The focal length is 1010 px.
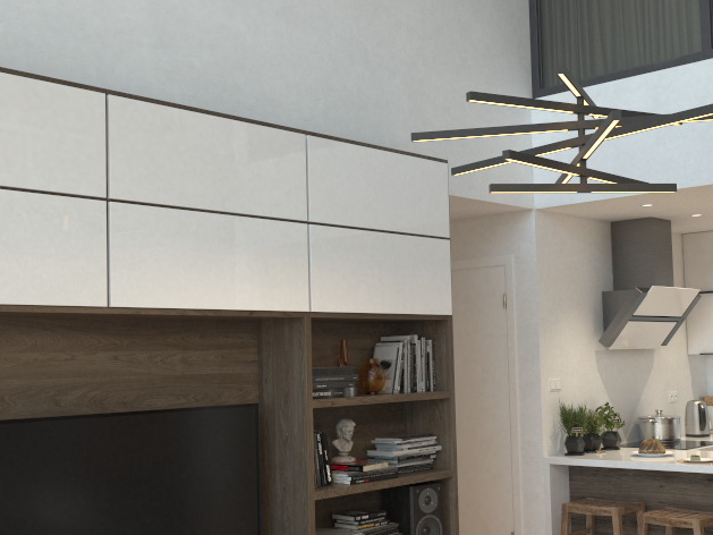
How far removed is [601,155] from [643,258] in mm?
1132

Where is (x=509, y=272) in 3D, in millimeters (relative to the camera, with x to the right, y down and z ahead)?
(980, 33, 6409)

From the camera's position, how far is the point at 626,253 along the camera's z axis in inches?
272

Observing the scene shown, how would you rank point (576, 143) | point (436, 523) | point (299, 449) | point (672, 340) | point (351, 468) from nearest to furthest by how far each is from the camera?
point (576, 143), point (299, 449), point (351, 468), point (436, 523), point (672, 340)

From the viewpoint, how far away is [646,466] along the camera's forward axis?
570 cm

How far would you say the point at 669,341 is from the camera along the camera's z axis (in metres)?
7.53

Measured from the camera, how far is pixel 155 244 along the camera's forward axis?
3790 mm

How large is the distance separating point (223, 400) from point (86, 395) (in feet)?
2.21

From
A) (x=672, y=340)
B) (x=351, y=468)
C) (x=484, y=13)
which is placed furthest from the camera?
(x=672, y=340)

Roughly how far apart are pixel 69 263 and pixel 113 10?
1.21 m

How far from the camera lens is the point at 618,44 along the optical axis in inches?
237

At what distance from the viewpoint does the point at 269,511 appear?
14.6 feet

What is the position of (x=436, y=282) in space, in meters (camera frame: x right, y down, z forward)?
(0.40, 0.08, 5.00)

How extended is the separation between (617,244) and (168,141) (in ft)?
13.2

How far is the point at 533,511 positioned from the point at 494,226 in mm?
1831

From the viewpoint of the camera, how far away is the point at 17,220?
3395 millimetres

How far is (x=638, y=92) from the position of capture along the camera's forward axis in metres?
5.86

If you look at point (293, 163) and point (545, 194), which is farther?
point (545, 194)

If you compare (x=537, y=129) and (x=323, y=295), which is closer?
(x=537, y=129)

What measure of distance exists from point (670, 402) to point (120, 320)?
15.8 feet

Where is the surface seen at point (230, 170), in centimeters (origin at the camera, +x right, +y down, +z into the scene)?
(-51, -39, 409)

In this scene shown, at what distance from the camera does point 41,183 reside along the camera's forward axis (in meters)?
3.47

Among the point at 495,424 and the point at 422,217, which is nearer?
the point at 422,217
